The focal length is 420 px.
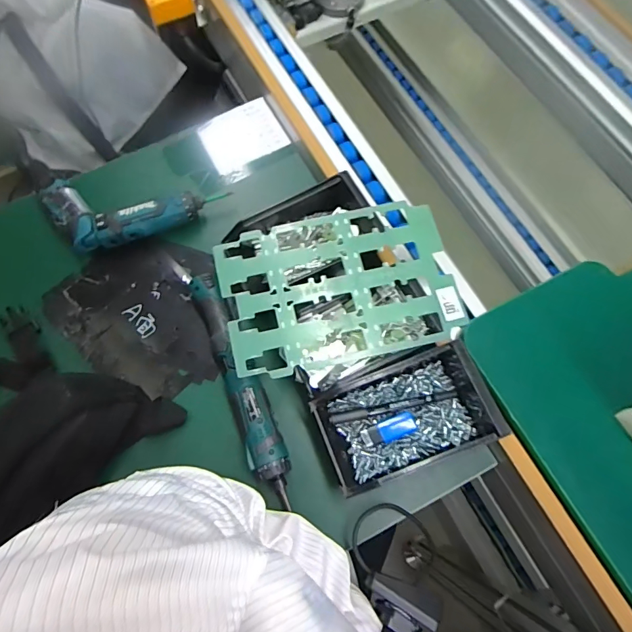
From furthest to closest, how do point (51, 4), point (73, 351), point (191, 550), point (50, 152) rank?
point (50, 152)
point (51, 4)
point (73, 351)
point (191, 550)

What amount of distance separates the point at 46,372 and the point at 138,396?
118 mm

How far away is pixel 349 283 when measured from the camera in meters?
0.47

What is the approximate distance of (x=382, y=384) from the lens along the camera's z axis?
470 mm

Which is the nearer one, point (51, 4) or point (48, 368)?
point (48, 368)

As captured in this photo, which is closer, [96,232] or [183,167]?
[96,232]

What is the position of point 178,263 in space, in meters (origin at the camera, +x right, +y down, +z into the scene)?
(-0.184, -0.069, 0.555)

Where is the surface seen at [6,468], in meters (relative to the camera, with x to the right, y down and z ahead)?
(-0.309, 0.153, 0.403)

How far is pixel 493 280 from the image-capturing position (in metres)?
1.06

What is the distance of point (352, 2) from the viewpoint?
82.2cm

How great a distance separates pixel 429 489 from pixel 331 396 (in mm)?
152

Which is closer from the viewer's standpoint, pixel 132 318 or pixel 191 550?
pixel 191 550

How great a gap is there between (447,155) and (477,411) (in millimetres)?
810

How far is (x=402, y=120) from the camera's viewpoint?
3.690ft

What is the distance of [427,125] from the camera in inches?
42.85

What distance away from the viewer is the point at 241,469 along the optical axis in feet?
1.63

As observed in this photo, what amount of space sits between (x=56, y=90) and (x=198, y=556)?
86.9cm

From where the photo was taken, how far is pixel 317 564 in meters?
0.39

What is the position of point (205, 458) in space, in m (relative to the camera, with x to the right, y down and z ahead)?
(-0.131, 0.168, 0.488)

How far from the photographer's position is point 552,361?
0.50 m

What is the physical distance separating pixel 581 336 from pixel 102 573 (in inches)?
20.80

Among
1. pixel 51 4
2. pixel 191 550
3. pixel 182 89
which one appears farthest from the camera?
pixel 182 89

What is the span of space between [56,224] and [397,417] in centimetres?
49.7
